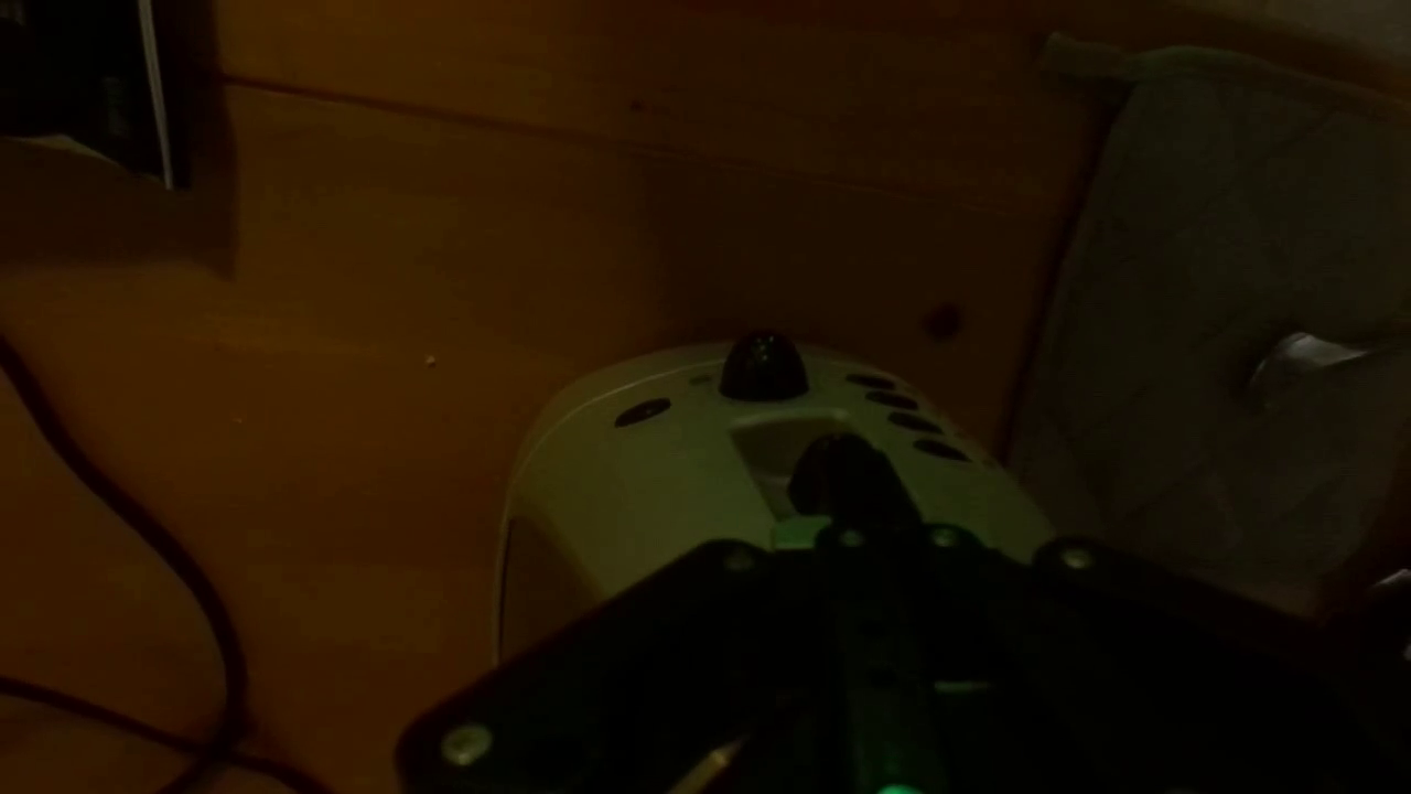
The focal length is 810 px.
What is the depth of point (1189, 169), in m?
0.307
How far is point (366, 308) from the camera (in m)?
0.269
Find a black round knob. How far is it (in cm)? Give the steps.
Position in the image: (765, 371)
Edge pixels: (723, 366), (804, 366)
Size in the image = 804 - 723 = 81 px
True size ≈ 2.4 cm
Depth = focal length * true size / size in the image = 810 * 2.4 / 81 = 24.0 cm
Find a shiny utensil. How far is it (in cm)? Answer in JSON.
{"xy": [1307, 354], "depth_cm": 34.5}
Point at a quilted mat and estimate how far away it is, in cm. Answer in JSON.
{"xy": [1224, 287], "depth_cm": 32.9}
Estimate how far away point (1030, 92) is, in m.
0.292
